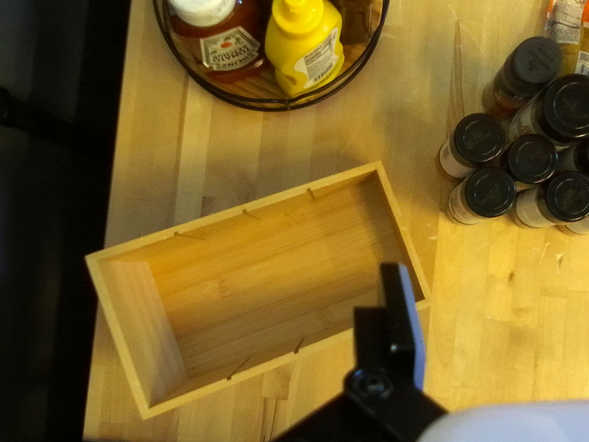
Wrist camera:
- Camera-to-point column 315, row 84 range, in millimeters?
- Looks like 534 millimeters.
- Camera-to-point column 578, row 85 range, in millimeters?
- Looks like 440 millimeters.
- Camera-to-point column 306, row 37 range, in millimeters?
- Looks like 443 millimeters.
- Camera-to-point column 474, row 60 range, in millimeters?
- Looks like 578 millimeters.
